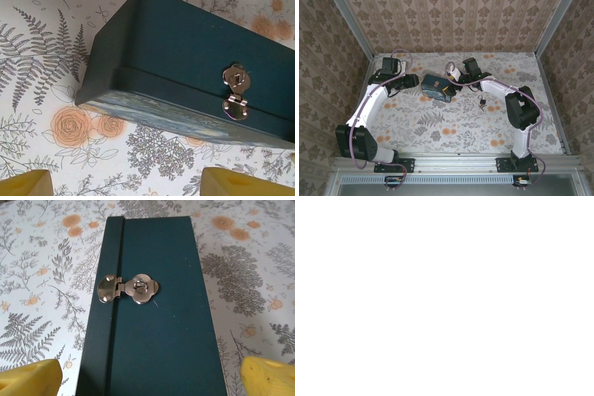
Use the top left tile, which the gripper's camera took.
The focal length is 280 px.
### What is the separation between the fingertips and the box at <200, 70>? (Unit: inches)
Approximately 4.6 inches.

